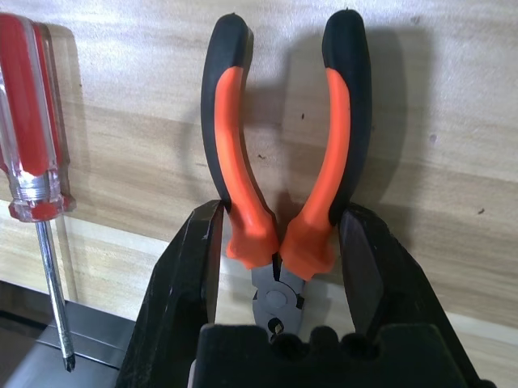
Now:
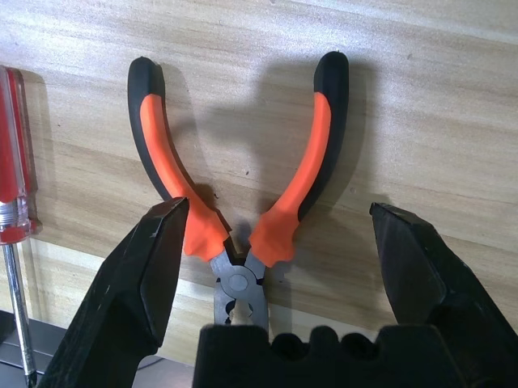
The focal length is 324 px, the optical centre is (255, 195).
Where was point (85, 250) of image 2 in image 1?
[117, 227]
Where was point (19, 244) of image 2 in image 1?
[52, 222]
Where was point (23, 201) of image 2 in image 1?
[54, 175]
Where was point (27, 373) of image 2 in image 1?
[65, 356]
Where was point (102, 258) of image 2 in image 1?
[136, 236]
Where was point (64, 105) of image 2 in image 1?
[90, 63]
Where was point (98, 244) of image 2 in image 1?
[130, 219]
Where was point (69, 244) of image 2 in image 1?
[101, 220]
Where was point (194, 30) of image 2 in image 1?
out of view
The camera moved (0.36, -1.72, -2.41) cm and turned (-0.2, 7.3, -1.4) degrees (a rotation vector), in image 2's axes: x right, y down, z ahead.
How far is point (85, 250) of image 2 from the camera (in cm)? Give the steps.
In image 1: (117, 227)
Lens distortion: small
Without the rotation = (117, 227) rotated by (0.2, -7.3, 1.4) degrees = (64, 224)
Disparity in y = 224 - 250 = -26 px
Pixels from centre = 224 - 195 = 29 px
Depth = (focal length × move down - pixels from centre × move ahead) / disparity = (324 × (-1.72) - 29 × (-2.41)) / (-26) = (-557.28 - (-69.89)) / (-26) = -487.39 / (-26) = 18.7 cm
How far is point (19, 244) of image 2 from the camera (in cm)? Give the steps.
In image 1: (52, 222)
Lens distortion: small
Without the rotation = (52, 222) rotated by (0.2, -7.3, 1.4) degrees = (-11, 217)
Disparity in x = -11 - 19 = -30 px
Pixels from centre = -11 - 255 = -266 px
Depth = (focal length × move right - pixels from centre × move ahead) / disparity = (324 × 0.36 - (-266) × (-2.41)) / (-30) = (116.64 - 641.06) / (-30) = -524.42 / (-30) = 17.5 cm
